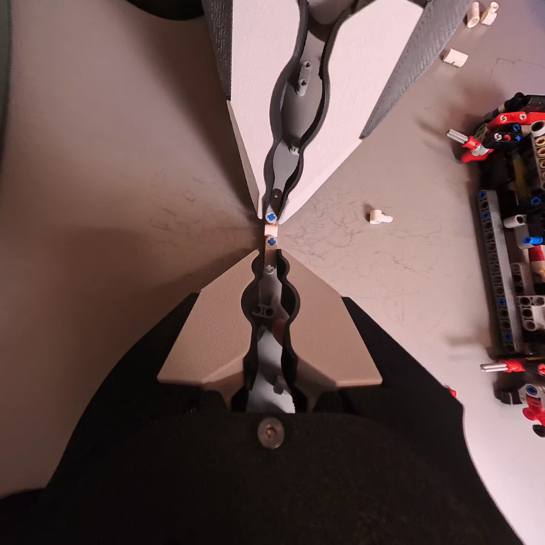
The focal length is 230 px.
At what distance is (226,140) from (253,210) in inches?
2.20

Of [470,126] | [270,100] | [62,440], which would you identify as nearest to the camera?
[270,100]

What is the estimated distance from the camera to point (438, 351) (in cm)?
16.1

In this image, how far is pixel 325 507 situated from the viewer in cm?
4.0

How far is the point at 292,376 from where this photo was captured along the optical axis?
0.076 meters

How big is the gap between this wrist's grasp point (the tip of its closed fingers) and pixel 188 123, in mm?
111

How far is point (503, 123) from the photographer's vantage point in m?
0.160

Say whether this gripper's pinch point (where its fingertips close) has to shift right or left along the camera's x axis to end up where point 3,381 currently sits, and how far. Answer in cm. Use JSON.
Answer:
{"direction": "left", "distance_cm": 15.4}

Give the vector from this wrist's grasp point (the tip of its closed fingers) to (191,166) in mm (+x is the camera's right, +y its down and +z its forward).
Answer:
(-57, -60, 8)

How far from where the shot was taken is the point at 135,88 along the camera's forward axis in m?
0.163

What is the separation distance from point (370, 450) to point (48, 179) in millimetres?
218

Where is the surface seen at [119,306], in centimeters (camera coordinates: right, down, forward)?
(-9.6, 2.1, 14.3)

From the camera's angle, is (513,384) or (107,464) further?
(513,384)

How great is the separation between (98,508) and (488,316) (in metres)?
0.229

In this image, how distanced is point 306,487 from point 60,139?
0.225 m

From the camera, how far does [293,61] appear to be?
0.295 feet

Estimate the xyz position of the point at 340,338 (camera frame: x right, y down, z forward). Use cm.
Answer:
(2.3, 2.2, 7.6)

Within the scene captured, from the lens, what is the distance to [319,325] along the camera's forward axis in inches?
3.19

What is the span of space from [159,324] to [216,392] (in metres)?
0.035

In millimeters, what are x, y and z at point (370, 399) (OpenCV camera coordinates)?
(26, 33, 60)

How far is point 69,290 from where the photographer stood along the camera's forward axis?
14.1 cm

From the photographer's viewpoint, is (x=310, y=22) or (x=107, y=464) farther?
(x=310, y=22)

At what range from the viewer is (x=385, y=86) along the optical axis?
90mm

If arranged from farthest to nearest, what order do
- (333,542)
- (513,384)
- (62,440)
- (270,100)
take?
(513,384), (62,440), (270,100), (333,542)

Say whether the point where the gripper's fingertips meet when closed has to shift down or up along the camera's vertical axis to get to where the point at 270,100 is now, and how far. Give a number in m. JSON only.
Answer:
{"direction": "up", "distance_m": 0.059}

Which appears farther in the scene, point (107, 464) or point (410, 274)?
point (410, 274)

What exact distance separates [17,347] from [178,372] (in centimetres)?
14.2
